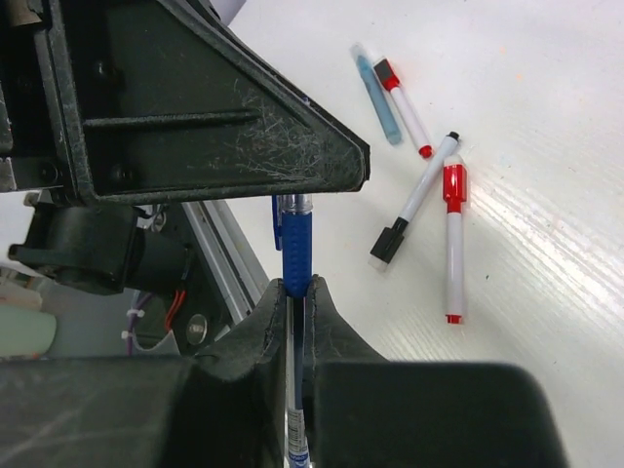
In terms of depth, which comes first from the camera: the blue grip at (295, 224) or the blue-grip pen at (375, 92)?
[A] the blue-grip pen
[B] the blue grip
B
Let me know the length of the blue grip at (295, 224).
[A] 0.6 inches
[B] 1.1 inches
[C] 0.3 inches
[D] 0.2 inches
B
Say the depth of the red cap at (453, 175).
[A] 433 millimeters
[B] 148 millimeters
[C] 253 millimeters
C
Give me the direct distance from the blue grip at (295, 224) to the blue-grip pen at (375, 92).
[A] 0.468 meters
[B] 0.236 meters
B
